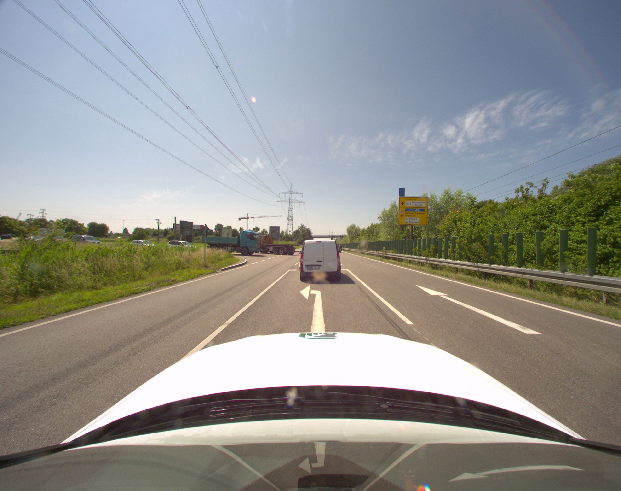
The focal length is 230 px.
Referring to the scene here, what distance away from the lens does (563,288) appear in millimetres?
6690

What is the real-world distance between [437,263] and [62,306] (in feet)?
48.7

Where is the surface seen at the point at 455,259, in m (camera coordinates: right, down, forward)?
(7.23, 0.75, 11.92)

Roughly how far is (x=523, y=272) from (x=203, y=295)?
408 inches

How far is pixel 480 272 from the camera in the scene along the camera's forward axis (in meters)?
10.1

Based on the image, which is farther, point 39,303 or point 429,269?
point 429,269

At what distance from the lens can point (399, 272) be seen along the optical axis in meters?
12.4

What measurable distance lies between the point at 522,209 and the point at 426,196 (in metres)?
9.45

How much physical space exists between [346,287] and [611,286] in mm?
6362

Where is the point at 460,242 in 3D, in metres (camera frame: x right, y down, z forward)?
(7.09, -0.10, 11.33)

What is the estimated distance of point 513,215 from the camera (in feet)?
39.5

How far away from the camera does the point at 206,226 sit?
14242 mm

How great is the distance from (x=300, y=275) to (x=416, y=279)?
17.5ft

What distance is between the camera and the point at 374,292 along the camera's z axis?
24.3 ft

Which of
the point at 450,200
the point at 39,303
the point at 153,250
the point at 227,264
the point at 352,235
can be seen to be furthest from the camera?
the point at 352,235

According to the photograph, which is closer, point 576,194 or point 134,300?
point 134,300

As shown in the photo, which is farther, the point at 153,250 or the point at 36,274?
the point at 153,250

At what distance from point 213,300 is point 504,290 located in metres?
9.09

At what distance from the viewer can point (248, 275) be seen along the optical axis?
1181cm

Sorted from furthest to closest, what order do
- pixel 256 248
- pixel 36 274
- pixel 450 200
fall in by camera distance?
1. pixel 256 248
2. pixel 450 200
3. pixel 36 274

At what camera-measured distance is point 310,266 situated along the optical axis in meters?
9.45

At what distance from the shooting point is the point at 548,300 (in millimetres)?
6148

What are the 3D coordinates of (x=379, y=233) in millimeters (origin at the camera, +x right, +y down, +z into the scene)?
(10596, -1767, 38069)
